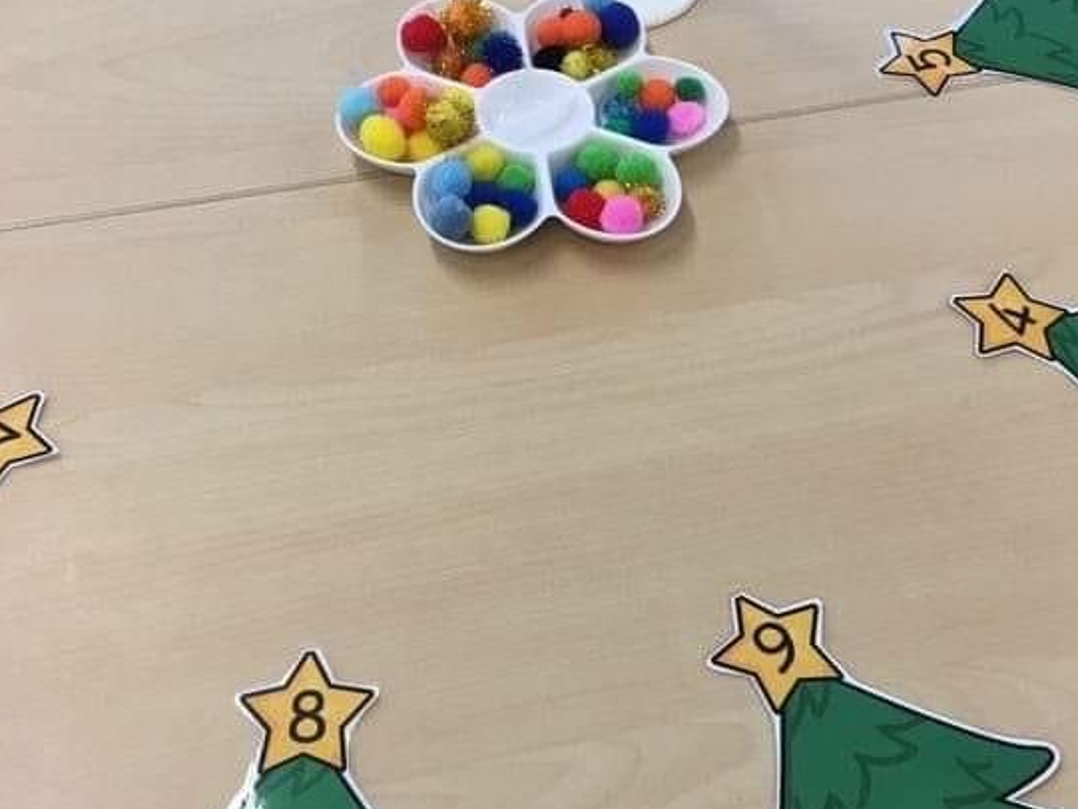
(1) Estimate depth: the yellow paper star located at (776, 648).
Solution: About 0.889 m
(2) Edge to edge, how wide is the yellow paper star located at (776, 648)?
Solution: About 0.047 m
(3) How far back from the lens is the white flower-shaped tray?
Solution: About 1.033 m
